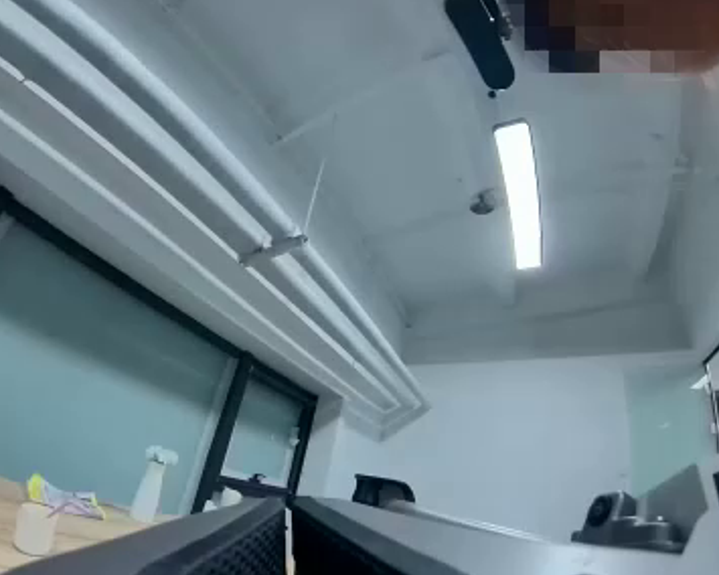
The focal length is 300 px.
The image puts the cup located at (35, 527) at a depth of 24 cm.
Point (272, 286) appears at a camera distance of 162 cm.
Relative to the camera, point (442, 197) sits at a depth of 249 cm.
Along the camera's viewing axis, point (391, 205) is 256 cm out.
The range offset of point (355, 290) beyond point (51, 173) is 184 cm.
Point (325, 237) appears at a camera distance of 232 cm.
